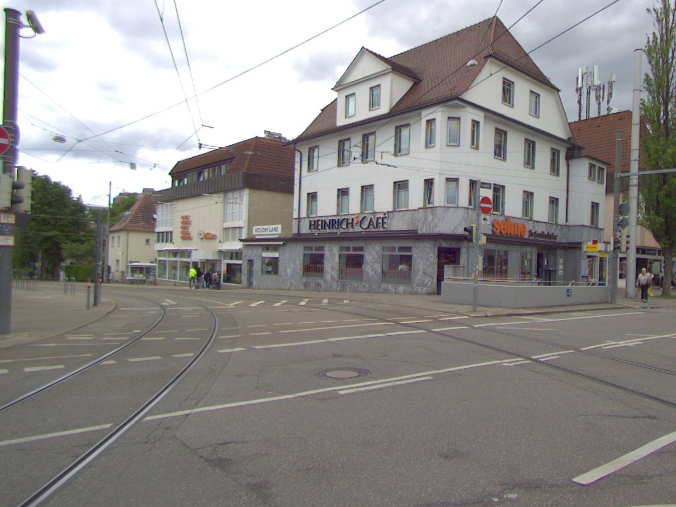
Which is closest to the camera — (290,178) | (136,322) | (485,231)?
(136,322)

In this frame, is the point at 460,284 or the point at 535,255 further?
the point at 535,255

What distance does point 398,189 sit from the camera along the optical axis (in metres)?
28.7

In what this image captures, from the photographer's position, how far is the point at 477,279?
19.5 metres

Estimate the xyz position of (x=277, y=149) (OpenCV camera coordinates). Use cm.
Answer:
(-518, -871, 4585)

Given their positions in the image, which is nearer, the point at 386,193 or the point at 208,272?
the point at 386,193

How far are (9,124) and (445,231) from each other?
62.7 ft

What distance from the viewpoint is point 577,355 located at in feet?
25.6

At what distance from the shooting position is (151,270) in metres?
64.3

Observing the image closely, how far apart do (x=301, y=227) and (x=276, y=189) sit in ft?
31.4

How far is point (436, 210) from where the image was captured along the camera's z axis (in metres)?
25.6

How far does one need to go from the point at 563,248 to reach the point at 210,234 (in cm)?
2975

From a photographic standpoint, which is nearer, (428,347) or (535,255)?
(428,347)

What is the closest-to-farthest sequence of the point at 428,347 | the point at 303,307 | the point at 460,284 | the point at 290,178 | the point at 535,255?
the point at 428,347 < the point at 303,307 < the point at 460,284 < the point at 535,255 < the point at 290,178

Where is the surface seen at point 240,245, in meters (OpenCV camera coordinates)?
(-7.77, -0.61, 42.59)

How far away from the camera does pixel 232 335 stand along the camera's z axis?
33.3ft

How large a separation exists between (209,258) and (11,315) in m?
36.2

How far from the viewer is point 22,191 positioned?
11.0m

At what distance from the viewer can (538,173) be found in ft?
101

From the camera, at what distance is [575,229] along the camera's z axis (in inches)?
1261

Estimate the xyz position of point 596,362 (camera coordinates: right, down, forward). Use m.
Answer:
(3.87, 1.57, 7.39)

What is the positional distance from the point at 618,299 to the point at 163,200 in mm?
46819

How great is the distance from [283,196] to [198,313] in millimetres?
30683
